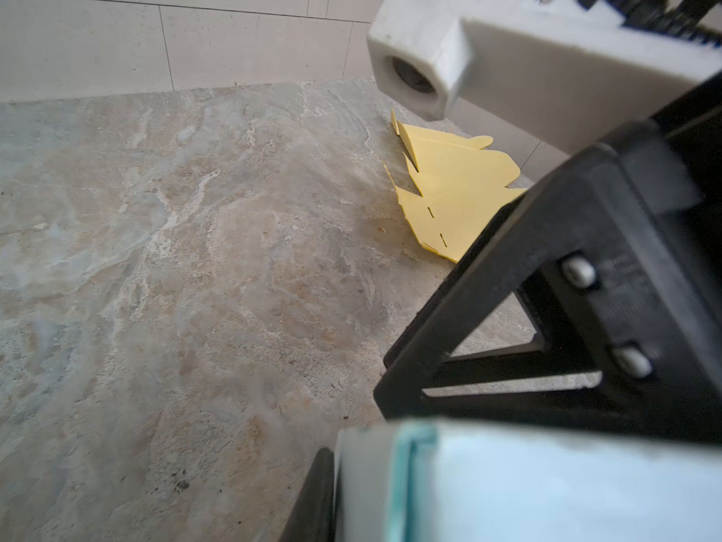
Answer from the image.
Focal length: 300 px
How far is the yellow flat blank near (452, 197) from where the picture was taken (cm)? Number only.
41.5
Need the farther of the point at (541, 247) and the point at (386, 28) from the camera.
point at (386, 28)
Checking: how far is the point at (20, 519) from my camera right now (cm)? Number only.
12.6
